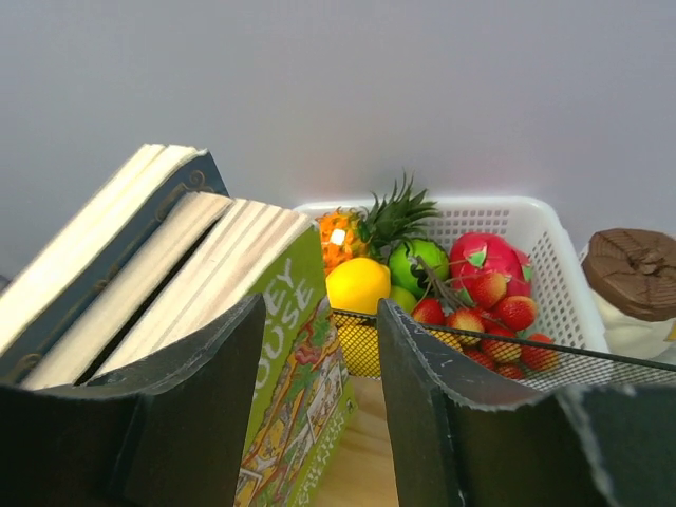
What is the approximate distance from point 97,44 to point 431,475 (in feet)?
1.624

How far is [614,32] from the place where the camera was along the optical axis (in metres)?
0.364

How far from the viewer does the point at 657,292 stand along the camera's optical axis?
40.5 cm

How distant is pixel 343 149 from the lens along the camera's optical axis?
489mm

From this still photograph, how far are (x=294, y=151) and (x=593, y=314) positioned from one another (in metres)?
0.368

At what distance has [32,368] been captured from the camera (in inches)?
5.18

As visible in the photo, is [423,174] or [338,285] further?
[423,174]

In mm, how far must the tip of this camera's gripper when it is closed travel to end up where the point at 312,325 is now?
53

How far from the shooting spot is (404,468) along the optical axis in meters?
0.093

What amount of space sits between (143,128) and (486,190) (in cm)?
42.4

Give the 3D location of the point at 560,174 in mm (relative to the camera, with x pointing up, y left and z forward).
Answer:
(96, -265, 485)

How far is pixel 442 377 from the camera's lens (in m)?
0.077

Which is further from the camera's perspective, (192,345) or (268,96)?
(268,96)

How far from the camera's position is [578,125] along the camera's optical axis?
0.434 m

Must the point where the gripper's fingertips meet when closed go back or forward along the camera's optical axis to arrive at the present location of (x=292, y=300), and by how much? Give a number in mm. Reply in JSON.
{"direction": "forward", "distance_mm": 24}

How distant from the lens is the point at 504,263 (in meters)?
0.472

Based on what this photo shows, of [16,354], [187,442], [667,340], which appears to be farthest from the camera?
[667,340]

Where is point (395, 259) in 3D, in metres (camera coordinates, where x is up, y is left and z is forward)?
(-0.004, -0.074, 0.523)

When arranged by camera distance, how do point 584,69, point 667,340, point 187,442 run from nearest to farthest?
point 187,442, point 584,69, point 667,340

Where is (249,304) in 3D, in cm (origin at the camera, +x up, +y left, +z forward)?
(-1.5, 2.8, 13.1)

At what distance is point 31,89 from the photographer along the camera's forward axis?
450 mm

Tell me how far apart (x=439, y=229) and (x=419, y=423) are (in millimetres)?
494

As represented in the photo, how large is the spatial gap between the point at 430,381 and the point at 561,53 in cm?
42.0

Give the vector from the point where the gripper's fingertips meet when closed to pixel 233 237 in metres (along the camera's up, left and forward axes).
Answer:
(0.025, 0.034, 0.013)

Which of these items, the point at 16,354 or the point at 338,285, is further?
the point at 338,285

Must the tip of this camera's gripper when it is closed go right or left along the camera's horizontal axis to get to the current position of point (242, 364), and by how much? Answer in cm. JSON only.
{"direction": "left", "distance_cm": 2.1}

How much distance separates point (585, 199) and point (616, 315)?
0.515 ft
